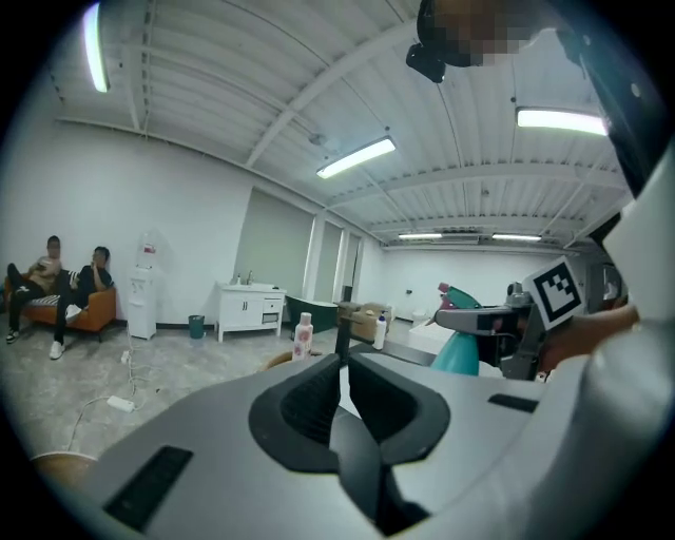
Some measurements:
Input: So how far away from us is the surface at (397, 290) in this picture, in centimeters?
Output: About 500.8 centimeters from the camera.
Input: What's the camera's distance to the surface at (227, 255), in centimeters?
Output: Close to 222.5 centimeters.
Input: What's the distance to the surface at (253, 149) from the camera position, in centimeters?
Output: 191.5 centimeters or so.
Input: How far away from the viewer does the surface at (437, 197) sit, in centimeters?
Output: Maybe 256.5 centimeters.
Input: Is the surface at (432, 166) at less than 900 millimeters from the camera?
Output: no
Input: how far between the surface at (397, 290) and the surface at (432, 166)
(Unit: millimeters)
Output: It's about 3858 millimeters.
